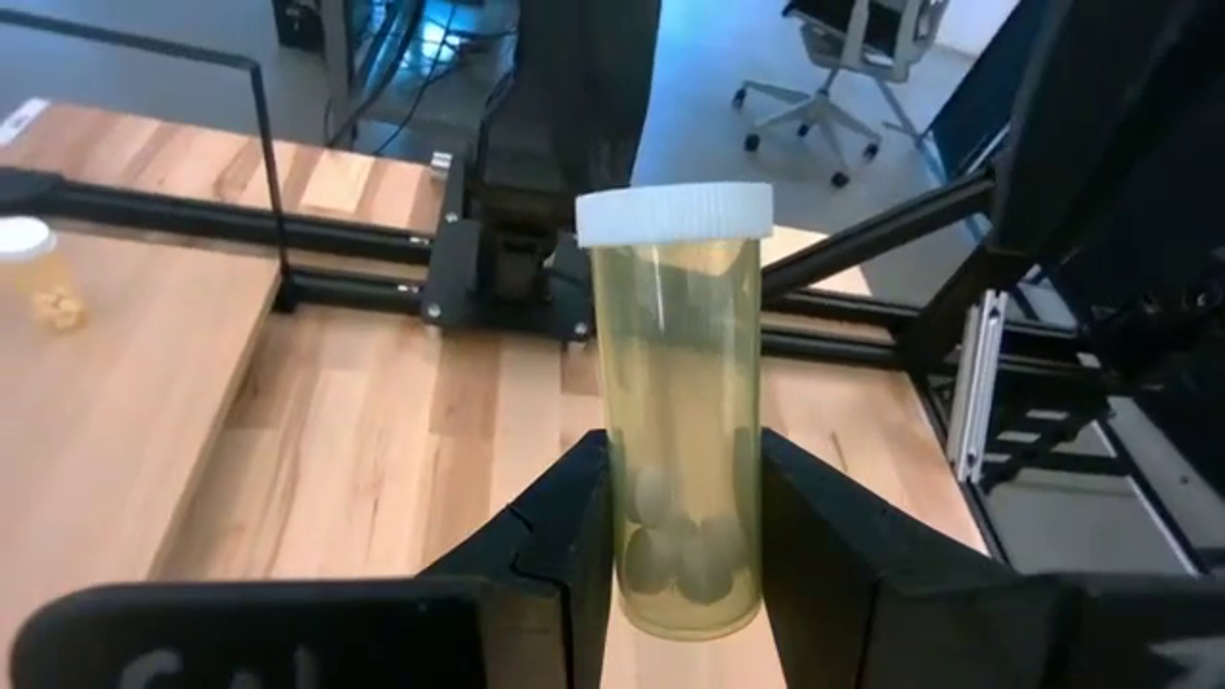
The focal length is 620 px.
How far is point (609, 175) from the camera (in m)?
0.387
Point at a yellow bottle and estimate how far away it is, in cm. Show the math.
Position in the image: (680, 410)
Endpoints: (674, 184), (674, 640)
Apparent size = 640 − 184 = 456 px
Actual size ≈ 6.2 cm
Distance from the camera = focal length × actual size / apparent size = 620 × 6.2 / 456 = 8.4 cm
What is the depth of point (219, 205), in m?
0.458
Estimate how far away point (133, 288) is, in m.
0.368
